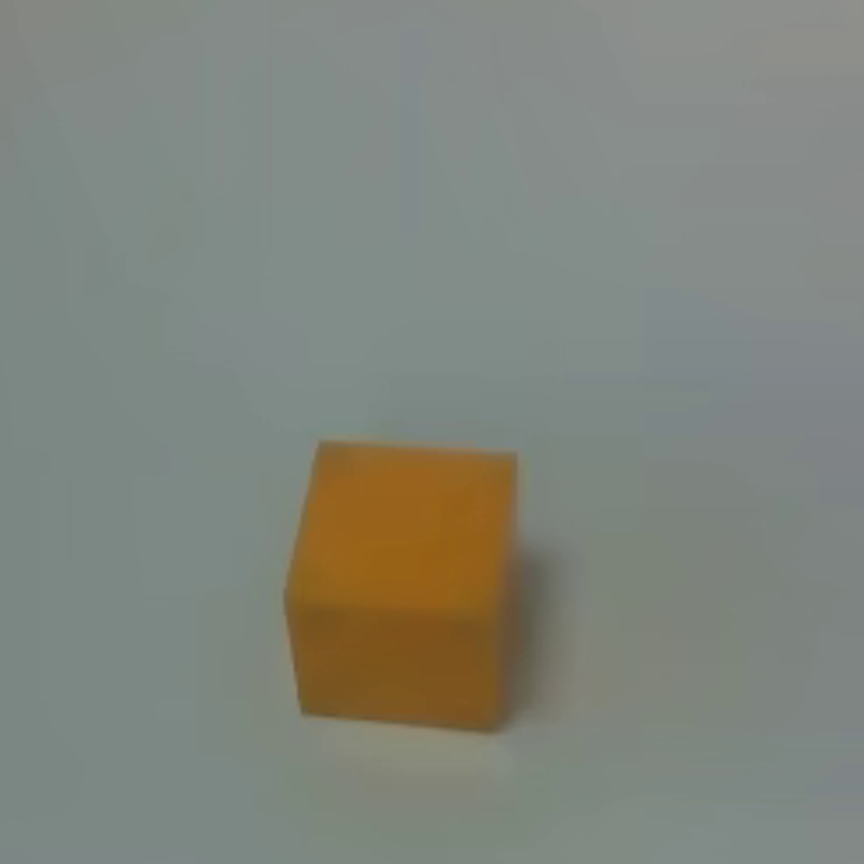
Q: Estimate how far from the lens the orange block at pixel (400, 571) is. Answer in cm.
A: 39.6 cm
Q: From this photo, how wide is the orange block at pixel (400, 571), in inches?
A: 1.6 in
